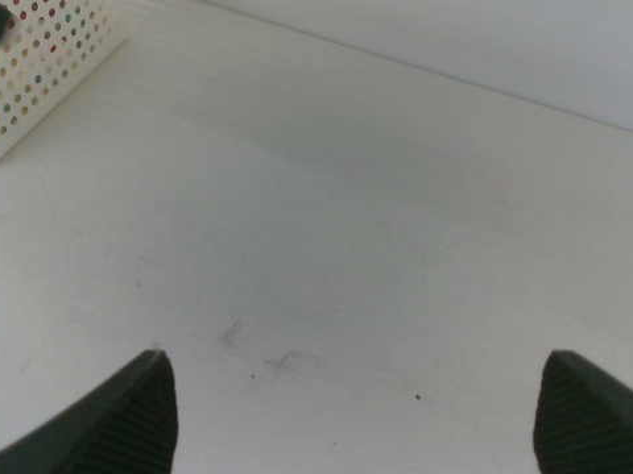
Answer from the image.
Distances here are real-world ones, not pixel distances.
Distance (the spot at [591, 75], the spot at [375, 302]):
31.1 cm
more distant of the spot at [578, 331] / the spot at [489, 121]:
the spot at [489, 121]
the spot at [214, 44] behind the spot at [223, 273] (depth):
18.2 cm
Distance (the spot at [214, 44], the spot at [489, 121]):
32.5 cm
camera proximity the spot at [591, 75] vs the spot at [375, 302]:
the spot at [375, 302]
the spot at [579, 24] depth value:
54.1 cm
